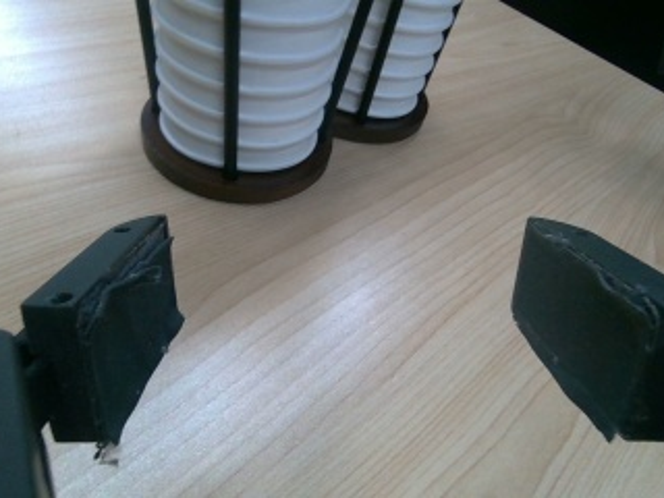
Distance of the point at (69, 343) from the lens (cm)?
7
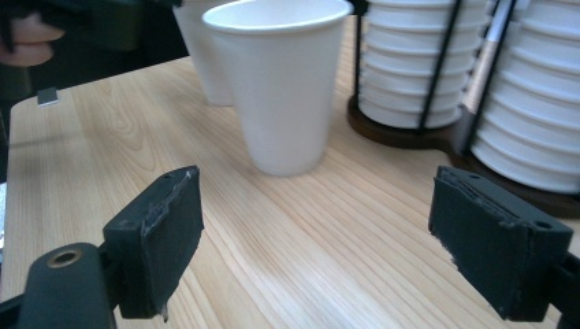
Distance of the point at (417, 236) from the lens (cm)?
18
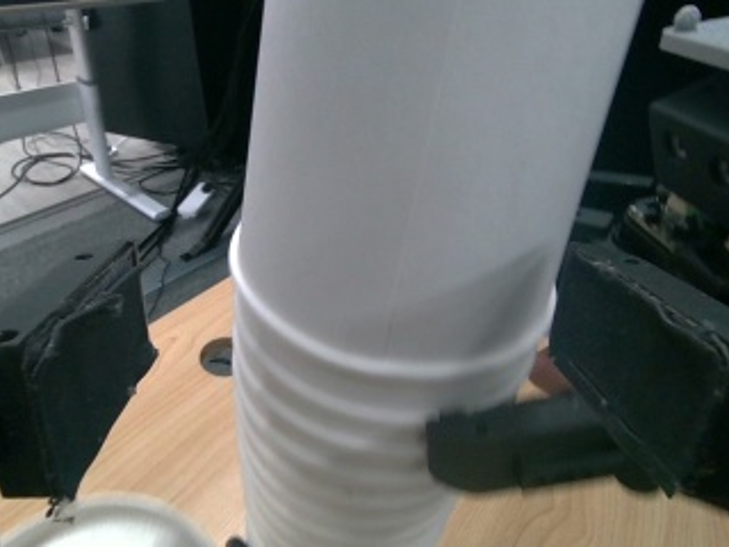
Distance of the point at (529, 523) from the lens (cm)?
38
